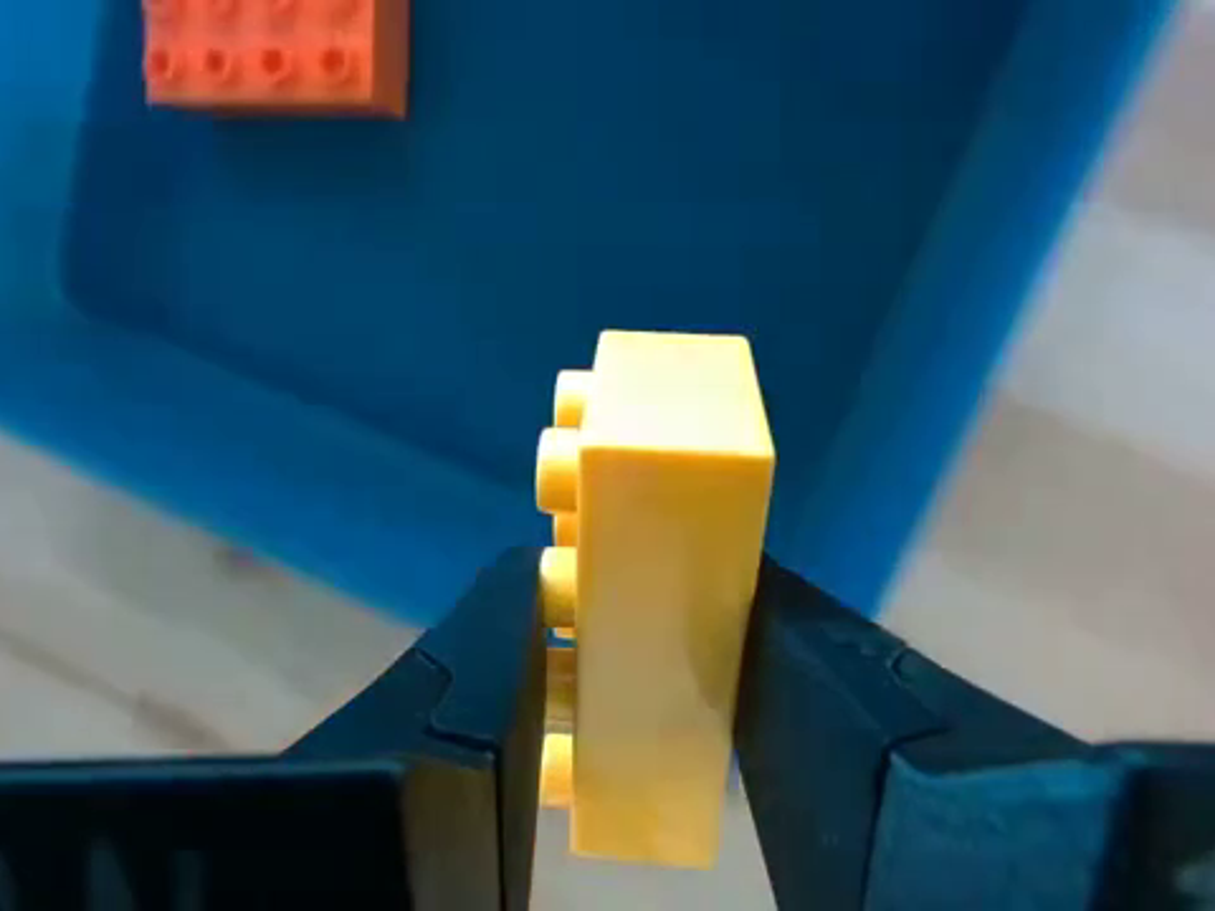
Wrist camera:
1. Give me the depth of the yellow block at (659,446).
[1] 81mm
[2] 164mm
[1]
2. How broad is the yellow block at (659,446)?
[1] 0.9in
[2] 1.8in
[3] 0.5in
[1]
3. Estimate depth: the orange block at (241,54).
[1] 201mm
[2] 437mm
[1]
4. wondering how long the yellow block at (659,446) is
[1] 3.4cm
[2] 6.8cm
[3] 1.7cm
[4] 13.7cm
[2]
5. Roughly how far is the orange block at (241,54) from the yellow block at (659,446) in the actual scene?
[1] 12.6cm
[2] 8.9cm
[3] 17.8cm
[3]
